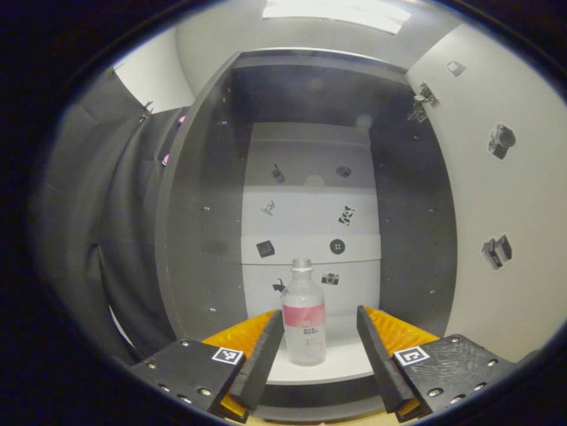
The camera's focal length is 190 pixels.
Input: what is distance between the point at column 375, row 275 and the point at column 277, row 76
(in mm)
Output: The distance is about 600 millimeters.
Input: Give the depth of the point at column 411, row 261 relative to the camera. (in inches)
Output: That's 12.0 inches.
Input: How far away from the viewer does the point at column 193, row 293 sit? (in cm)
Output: About 20.2 centimeters from the camera.
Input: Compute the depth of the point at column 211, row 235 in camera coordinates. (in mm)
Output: Close to 290 millimeters.
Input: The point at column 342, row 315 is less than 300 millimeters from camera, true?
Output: nope
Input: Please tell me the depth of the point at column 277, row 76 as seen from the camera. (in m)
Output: Roughly 0.305 meters from the viewpoint.
